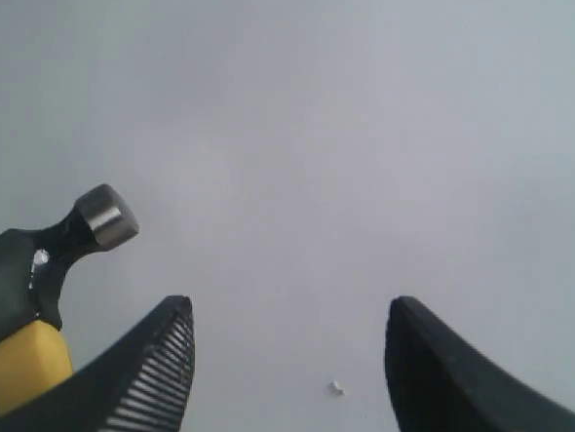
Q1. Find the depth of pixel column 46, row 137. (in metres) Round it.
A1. around 0.77 m

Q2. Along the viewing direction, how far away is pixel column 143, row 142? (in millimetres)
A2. around 667 mm

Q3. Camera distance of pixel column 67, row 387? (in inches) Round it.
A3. around 3 in

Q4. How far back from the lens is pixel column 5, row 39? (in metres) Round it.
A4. around 0.79 m

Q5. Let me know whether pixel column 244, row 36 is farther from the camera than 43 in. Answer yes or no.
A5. no

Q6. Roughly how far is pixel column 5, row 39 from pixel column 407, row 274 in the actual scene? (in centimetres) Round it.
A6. around 74 cm

